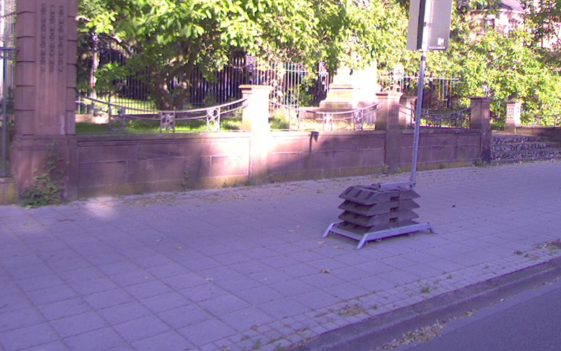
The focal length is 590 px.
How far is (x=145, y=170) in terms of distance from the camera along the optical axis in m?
8.19

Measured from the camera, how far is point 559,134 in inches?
634

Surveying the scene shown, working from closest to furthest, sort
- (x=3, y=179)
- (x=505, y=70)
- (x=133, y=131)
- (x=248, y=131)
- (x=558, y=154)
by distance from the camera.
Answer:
(x=3, y=179) → (x=248, y=131) → (x=133, y=131) → (x=558, y=154) → (x=505, y=70)

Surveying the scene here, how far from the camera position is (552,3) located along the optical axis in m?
20.3

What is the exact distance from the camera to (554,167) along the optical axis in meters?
12.3

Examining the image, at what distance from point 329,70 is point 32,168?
678 centimetres

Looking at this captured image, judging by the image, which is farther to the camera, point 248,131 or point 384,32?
point 384,32

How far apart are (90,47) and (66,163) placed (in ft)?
28.7

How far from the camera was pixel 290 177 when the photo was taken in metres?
9.66

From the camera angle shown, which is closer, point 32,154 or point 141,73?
point 32,154

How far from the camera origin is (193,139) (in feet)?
27.9

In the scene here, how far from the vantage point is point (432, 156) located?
11668 millimetres

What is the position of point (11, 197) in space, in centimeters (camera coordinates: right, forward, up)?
(-312, 728, -23)

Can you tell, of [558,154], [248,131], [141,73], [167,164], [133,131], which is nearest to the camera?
[167,164]

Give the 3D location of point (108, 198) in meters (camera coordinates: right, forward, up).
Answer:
(-2.13, 7.68, -0.26)

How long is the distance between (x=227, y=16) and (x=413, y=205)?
10.9ft

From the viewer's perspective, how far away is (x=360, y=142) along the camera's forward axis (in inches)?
413

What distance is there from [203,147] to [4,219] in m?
2.91

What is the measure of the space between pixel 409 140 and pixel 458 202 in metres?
3.39

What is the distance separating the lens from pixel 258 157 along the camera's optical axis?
918cm

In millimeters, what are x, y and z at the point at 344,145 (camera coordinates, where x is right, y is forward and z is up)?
(1116, 10242, 504)

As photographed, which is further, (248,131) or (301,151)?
(301,151)

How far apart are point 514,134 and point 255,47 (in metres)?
10.0
